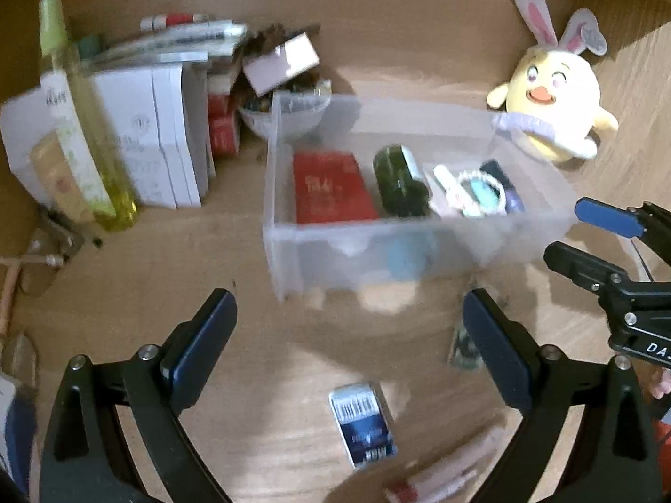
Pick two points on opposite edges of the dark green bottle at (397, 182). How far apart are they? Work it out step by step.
True size ~ 3.9 cm
Opposite edges: (379, 187), (424, 176)
Apparent size = sqrt((424 - 379)**2 + (187 - 176)**2) = 46 px
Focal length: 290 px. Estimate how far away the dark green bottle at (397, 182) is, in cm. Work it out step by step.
Distance from the camera = focal length * true size / apparent size = 290 * 3.9 / 46 = 24.6 cm
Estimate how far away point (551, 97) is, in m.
0.301
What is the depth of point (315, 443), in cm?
12.8
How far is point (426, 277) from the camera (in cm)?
21.5
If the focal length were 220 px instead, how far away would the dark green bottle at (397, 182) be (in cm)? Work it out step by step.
Distance from the camera = focal length * true size / apparent size = 220 * 3.9 / 46 = 18.7 cm
